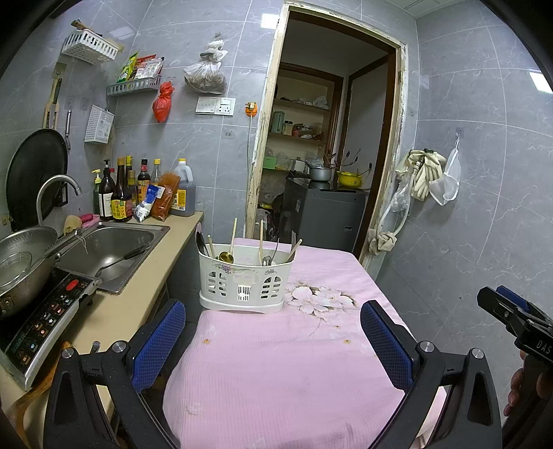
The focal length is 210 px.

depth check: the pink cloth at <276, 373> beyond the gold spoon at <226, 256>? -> no
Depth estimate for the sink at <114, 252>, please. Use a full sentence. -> The sink at <114, 252> is at a depth of 27.6 inches.
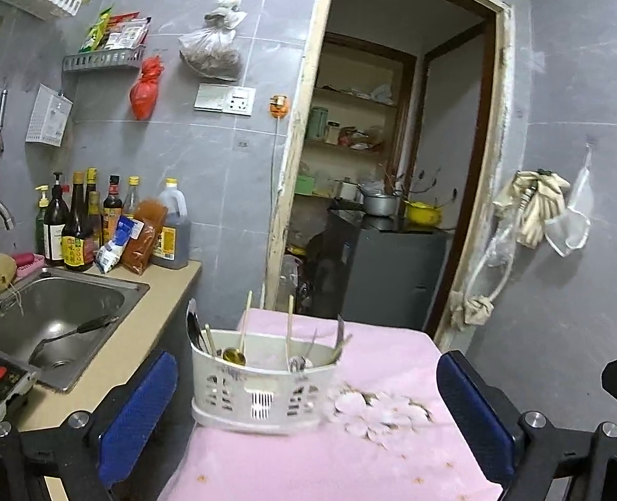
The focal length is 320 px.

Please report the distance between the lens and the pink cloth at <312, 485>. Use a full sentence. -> The depth of the pink cloth at <312, 485> is 12.1 inches.
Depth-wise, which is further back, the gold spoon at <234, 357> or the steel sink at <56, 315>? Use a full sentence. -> For the gold spoon at <234, 357> versus the steel sink at <56, 315>, the deeper object is the steel sink.
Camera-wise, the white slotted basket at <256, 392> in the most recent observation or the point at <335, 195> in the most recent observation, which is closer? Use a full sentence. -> Between the white slotted basket at <256, 392> in the most recent observation and the point at <335, 195> in the most recent observation, the lens is nearest to the white slotted basket at <256, 392> in the most recent observation.
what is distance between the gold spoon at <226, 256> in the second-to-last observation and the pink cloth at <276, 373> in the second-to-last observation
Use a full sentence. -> The distance from the gold spoon at <226, 256> in the second-to-last observation to the pink cloth at <276, 373> in the second-to-last observation is 8.9 inches.
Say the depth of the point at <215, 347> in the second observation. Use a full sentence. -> The point at <215, 347> in the second observation has a depth from the camera of 15.5 inches.
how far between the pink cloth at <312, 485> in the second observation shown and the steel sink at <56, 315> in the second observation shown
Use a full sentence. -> Going straight from the pink cloth at <312, 485> in the second observation shown to the steel sink at <56, 315> in the second observation shown covers 30.2 inches.
